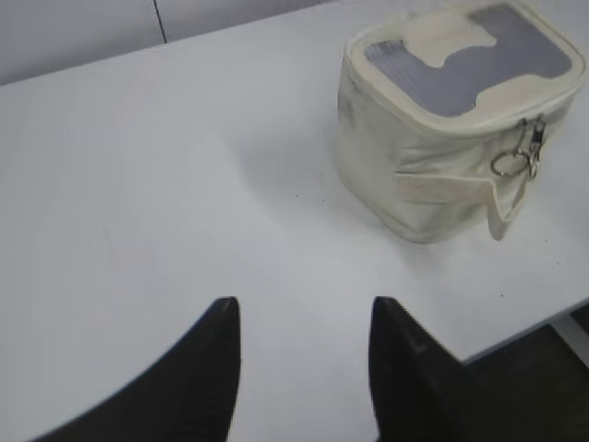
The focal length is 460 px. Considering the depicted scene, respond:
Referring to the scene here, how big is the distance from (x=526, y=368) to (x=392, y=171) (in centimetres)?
22.1

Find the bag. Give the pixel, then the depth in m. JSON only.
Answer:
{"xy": [433, 174], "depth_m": 0.377}

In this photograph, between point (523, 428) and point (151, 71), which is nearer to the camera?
point (523, 428)

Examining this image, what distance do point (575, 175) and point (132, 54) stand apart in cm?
59.3

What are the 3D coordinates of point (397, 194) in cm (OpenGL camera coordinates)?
(9.0, 2.3, -40.4)

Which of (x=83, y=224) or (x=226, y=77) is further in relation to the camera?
(x=226, y=77)

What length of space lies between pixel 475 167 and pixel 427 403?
0.334 meters

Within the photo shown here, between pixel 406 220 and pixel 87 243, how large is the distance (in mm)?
304

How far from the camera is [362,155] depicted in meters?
0.421

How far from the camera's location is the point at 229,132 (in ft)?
1.808

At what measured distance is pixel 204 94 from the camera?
0.601m

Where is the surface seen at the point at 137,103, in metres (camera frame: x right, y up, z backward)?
(-0.203, 0.152, -0.594)

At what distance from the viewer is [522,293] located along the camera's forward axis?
0.401 m

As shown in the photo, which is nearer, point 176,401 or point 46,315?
point 176,401

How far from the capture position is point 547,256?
0.424 m

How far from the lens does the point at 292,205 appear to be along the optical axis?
473mm

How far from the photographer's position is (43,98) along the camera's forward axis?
607mm

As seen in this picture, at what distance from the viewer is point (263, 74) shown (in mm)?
627
